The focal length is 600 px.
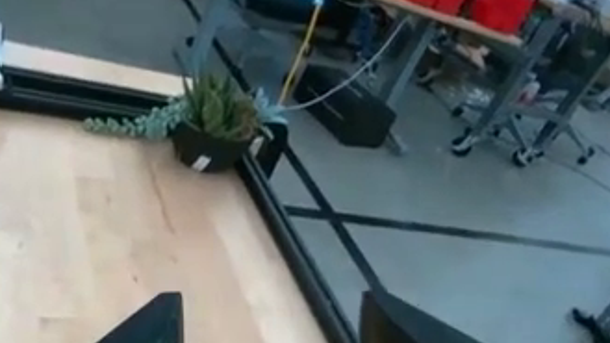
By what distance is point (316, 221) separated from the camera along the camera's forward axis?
95.17 inches

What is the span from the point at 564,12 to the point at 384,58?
1.016 m

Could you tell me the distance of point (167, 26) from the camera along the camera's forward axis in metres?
3.590

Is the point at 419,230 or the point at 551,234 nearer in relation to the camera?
the point at 419,230

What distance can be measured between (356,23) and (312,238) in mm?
2503

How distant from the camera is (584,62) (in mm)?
3809

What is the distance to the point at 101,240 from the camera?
20.18 inches

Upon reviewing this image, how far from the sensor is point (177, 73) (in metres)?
3.053

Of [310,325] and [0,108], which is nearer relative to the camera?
[310,325]

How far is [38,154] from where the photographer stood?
0.577 metres

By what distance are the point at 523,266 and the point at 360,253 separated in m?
0.923

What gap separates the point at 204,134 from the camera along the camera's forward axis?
64.6 centimetres

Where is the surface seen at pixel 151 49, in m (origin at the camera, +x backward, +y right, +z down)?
(-3.175, -0.833, -0.657)

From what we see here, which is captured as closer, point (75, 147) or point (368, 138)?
point (75, 147)

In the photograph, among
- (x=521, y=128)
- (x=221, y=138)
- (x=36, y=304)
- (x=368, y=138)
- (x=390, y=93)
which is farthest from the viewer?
(x=521, y=128)

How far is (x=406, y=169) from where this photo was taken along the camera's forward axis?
3267 mm

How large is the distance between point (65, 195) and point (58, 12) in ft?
9.609

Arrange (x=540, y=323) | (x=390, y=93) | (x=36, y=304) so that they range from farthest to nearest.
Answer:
(x=390, y=93), (x=540, y=323), (x=36, y=304)

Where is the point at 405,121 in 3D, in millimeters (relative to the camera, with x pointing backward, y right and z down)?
(-3883, 597, -303)

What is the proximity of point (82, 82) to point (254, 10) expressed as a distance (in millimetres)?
2707

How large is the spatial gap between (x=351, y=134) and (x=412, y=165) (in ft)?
1.287

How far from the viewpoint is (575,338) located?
8.227 ft

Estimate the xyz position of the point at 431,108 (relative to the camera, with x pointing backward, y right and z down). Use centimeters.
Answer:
(-431.4, 83.4, -42.3)
